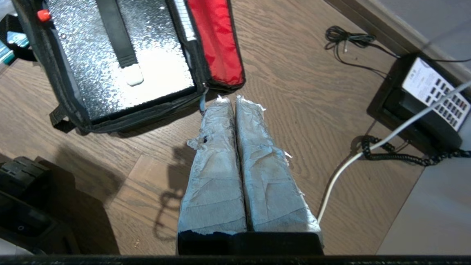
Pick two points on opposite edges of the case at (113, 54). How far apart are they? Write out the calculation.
Physical size ≈ 36.1 cm
Edges: (34, 54), (240, 54)
Size in the image = 240 - 34 = 206 px
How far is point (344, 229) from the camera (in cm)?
63.4
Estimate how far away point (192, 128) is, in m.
0.57
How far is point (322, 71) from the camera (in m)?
0.62
